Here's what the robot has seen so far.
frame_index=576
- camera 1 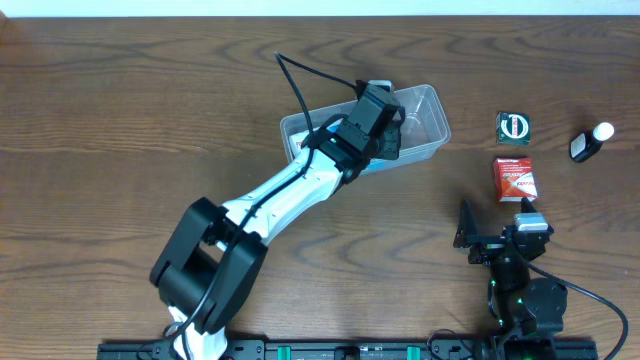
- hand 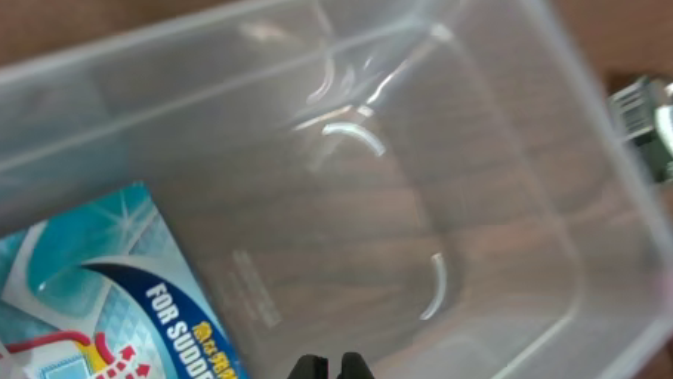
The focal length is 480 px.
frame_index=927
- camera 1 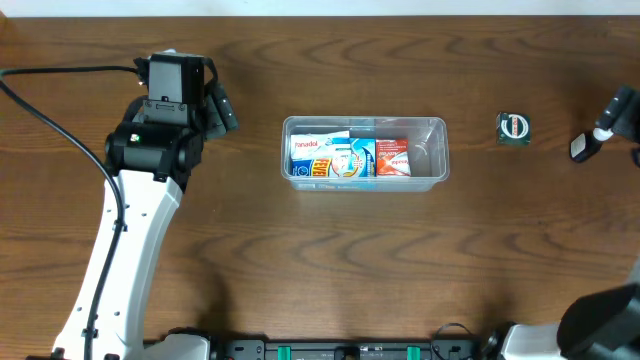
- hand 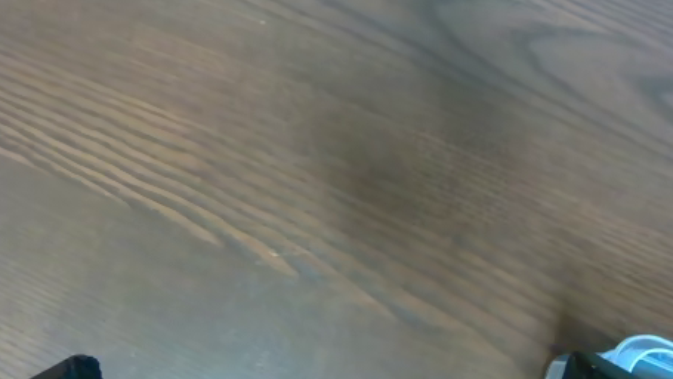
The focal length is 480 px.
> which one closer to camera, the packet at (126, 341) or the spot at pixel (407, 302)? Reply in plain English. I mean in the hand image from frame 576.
The packet at (126, 341) sits closer.
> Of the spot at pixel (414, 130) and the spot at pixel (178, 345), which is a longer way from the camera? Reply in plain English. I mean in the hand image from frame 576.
The spot at pixel (414, 130) lies farther out.
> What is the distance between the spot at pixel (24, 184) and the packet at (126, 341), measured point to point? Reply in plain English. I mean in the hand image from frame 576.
Approximately 3.0 inches.
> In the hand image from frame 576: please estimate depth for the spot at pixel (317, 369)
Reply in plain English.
The spot at pixel (317, 369) sits about 3.3 inches away.
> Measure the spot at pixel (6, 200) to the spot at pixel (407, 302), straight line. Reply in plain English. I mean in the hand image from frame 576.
6.6 inches
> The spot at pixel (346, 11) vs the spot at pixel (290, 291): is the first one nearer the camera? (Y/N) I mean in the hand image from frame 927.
N
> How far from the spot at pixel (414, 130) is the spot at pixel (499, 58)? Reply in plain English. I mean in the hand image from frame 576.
Straight line: 3.1 inches.
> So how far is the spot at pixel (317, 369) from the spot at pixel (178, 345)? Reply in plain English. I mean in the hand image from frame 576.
It's about 3.3 inches.
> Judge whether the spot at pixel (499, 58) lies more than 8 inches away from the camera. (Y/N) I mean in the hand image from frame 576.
Y
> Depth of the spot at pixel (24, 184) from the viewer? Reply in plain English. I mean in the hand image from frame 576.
Depth: 6.9 inches.
